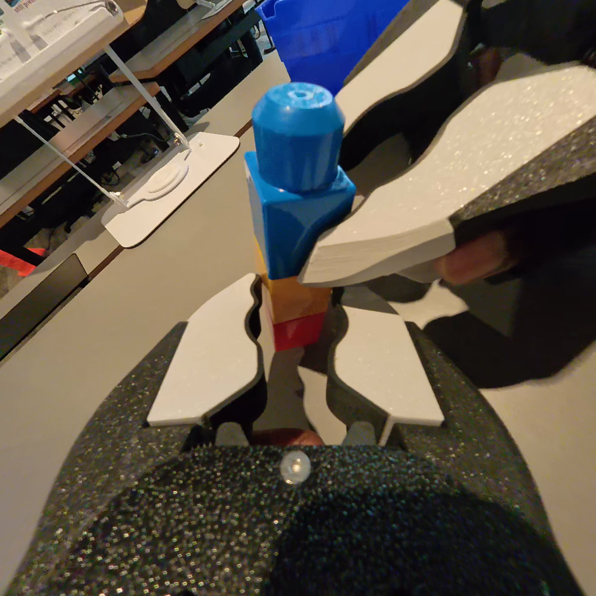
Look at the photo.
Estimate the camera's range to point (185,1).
Depth: 130.0 cm.
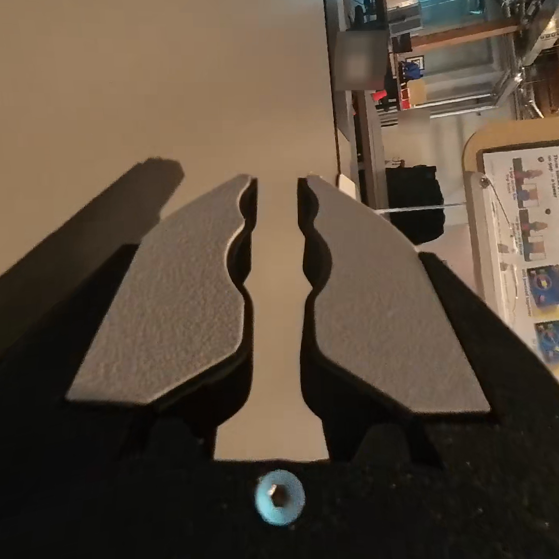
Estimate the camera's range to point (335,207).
Depth: 10.4 cm.
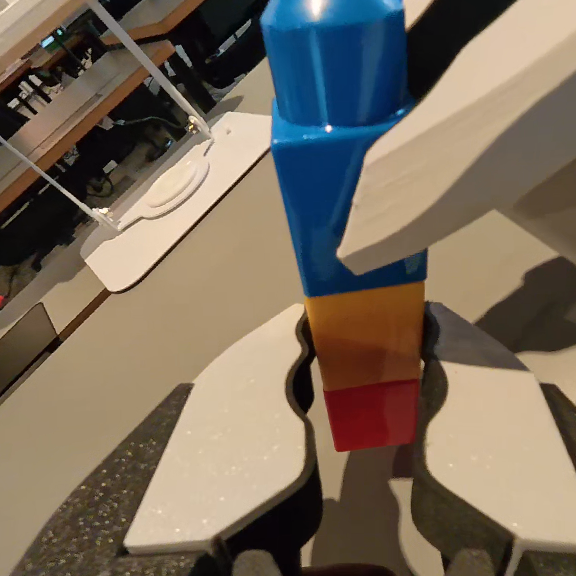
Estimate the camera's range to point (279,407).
Depth: 8.7 cm.
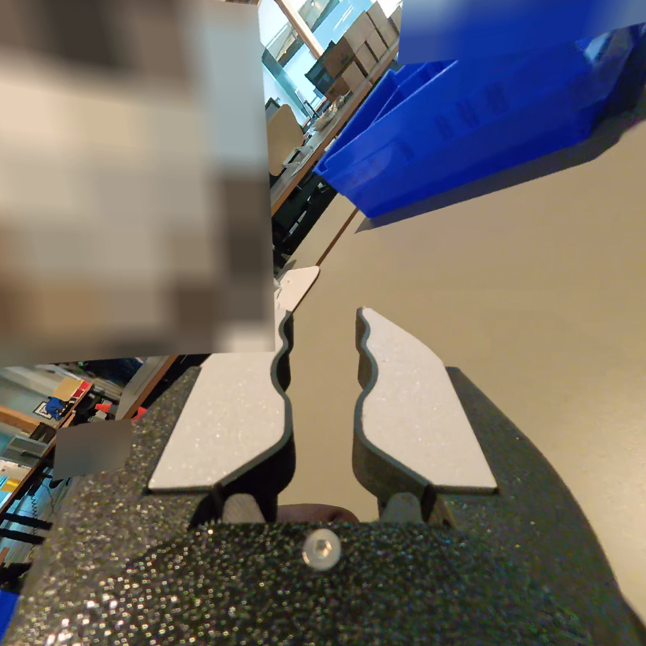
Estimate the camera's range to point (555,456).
Depth: 13.1 cm.
